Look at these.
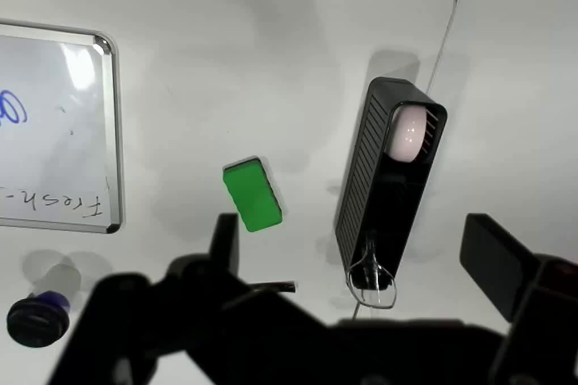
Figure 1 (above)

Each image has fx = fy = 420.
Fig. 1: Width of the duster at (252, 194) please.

60 mm

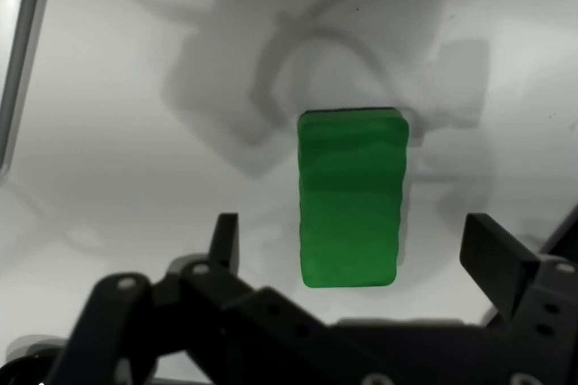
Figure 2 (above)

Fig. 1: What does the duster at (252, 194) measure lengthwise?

107 mm

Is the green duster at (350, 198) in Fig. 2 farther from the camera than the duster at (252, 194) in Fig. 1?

No

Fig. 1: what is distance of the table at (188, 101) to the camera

535 mm

